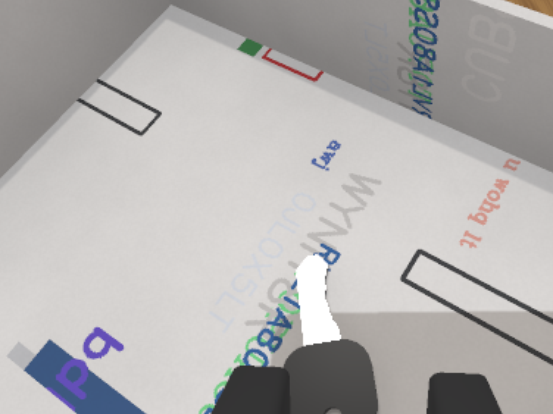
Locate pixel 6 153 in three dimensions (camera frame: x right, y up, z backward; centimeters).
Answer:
(-7.3, 1.5, -16.0)

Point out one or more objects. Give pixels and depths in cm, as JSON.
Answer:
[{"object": "key", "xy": [327, 367], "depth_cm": 11.5}, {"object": "tray", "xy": [369, 137], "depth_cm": 14.2}]

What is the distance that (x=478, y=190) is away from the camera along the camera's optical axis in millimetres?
128

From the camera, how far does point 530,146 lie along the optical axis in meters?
0.123

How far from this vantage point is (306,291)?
12.4 cm

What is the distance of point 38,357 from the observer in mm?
134

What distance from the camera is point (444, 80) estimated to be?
12.4cm

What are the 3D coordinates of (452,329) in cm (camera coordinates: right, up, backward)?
(3.9, -2.7, -11.5)

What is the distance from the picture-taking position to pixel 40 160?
162 mm

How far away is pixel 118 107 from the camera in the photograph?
165 millimetres

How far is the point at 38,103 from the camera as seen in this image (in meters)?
0.160
